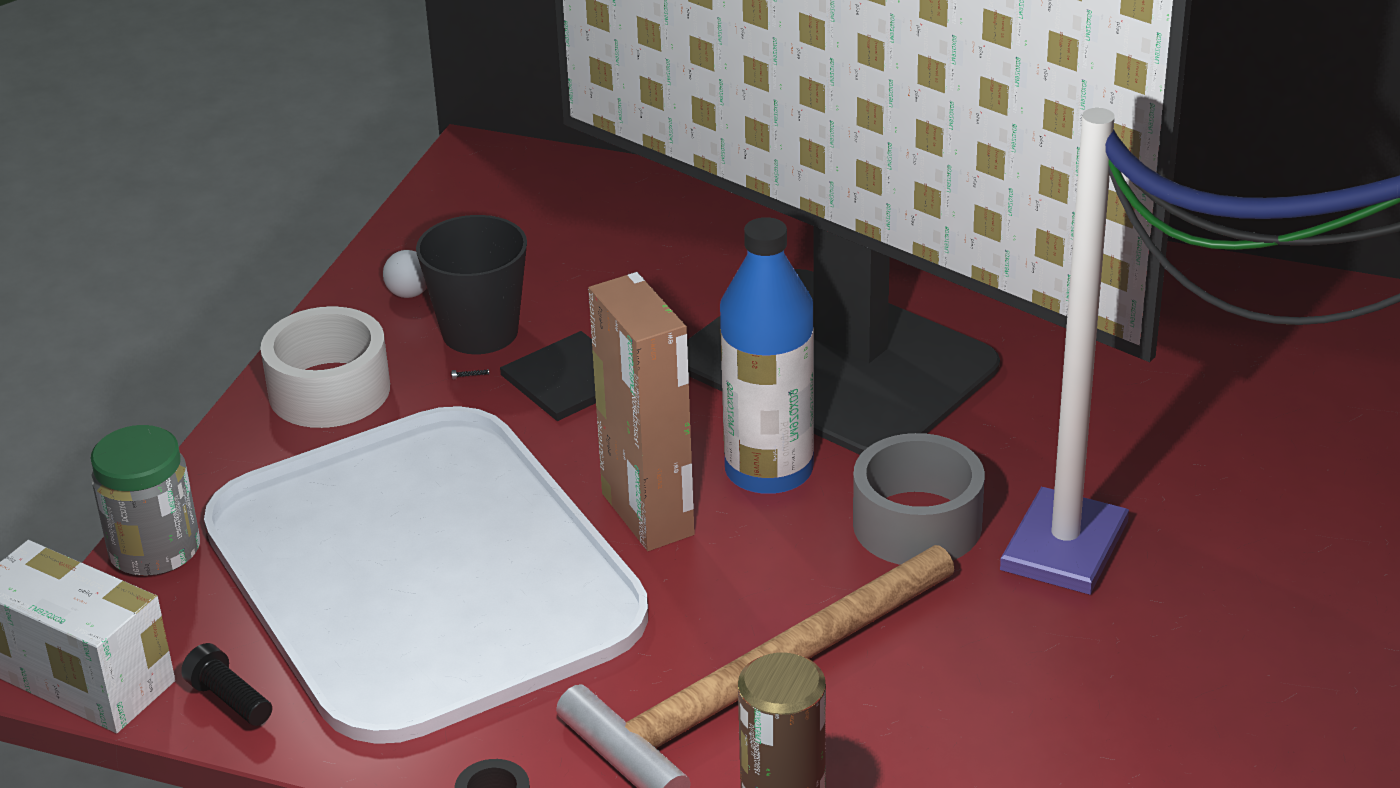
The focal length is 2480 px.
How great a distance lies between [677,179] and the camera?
86.95 inches

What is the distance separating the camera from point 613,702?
1676 mm

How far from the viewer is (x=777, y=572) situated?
1779 mm

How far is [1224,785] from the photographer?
159.9cm

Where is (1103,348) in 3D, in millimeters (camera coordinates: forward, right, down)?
(1986, 323, -36)

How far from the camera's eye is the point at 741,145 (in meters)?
1.918

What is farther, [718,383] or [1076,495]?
[718,383]

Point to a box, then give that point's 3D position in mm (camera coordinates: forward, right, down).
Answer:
(642, 409), at (1724, -40, 11)

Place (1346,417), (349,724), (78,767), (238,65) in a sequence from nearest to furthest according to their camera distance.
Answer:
(349,724)
(1346,417)
(78,767)
(238,65)

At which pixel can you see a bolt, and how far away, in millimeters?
(224, 683), 1669 millimeters

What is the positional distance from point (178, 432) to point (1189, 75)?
1575mm

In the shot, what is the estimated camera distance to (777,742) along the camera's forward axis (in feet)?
4.899

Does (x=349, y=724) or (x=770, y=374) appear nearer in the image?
(x=349, y=724)

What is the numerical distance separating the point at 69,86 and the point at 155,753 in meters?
2.399

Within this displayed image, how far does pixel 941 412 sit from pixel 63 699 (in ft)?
2.250

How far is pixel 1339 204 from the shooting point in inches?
60.23

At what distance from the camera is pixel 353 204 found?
11.674ft

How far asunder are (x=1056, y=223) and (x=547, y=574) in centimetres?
44.0

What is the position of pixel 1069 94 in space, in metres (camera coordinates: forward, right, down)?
(1.684, 0.251, -0.203)
